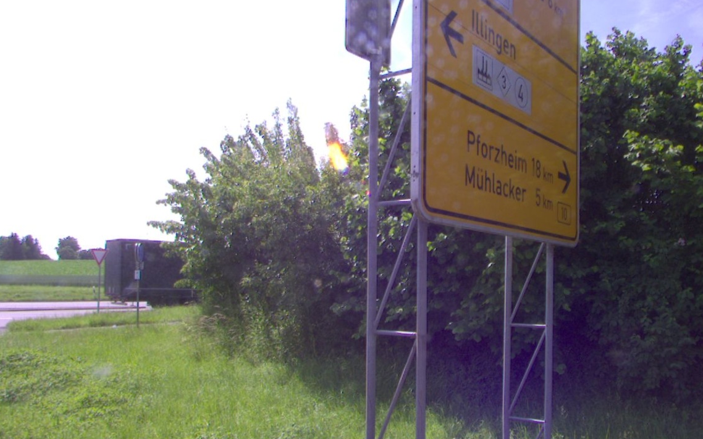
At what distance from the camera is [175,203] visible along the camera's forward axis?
1635 cm

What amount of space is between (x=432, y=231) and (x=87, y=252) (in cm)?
2206

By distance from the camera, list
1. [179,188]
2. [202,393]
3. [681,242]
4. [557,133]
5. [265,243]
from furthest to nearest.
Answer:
[179,188] → [265,243] → [202,393] → [681,242] → [557,133]

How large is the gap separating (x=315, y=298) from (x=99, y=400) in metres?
3.62

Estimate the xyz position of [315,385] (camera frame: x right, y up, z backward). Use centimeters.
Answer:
(-54, -248, -931)

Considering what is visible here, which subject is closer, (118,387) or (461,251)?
(461,251)

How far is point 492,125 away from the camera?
4311 mm

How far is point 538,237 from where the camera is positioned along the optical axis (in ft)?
15.9

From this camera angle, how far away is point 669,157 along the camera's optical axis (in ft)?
21.0

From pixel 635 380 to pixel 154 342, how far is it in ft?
39.3

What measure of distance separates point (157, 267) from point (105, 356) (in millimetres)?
24584

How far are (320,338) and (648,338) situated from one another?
20.3 feet

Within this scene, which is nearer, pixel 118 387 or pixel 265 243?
pixel 118 387

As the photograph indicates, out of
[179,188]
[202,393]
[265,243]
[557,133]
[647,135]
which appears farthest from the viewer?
[179,188]

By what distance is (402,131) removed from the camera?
12.8 ft

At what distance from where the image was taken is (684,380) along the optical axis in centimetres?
641

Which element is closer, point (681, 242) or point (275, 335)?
point (681, 242)

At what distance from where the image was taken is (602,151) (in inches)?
289

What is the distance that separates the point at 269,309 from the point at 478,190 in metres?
9.67

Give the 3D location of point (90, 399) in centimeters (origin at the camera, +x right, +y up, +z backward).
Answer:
(-377, -252, -899)

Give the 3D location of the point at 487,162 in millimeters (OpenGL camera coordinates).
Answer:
(950, 386, -4226)

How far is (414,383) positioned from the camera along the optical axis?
8.42 m

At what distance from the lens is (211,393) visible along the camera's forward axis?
29.9 feet
